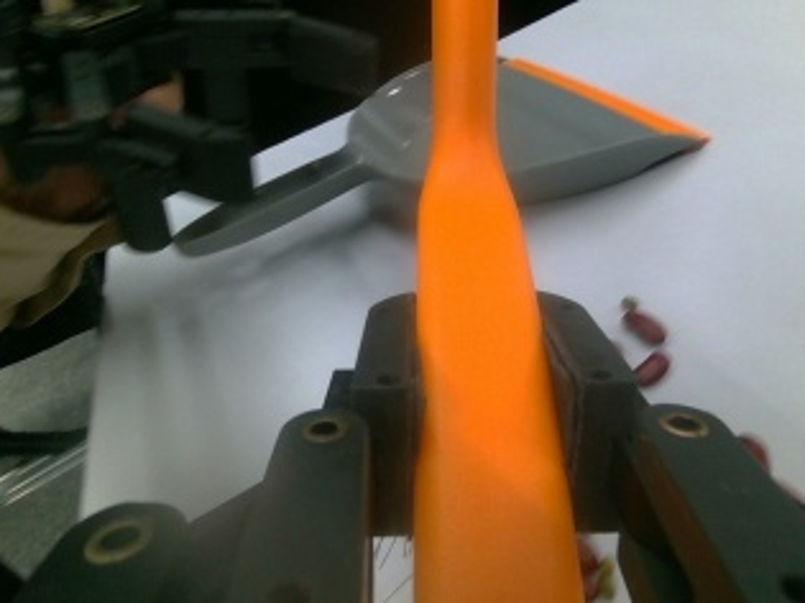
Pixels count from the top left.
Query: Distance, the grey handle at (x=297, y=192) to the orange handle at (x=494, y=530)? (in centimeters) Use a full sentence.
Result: The vector from the grey handle at (x=297, y=192) to the orange handle at (x=494, y=530) has a length of 24.7 cm.
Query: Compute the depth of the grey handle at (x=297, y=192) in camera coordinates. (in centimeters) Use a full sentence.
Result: The estimated depth of the grey handle at (x=297, y=192) from the camera is 28.7 cm.
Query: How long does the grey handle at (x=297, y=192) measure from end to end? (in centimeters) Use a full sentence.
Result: In the real world, the longest dimension of the grey handle at (x=297, y=192) is about 10.2 cm.
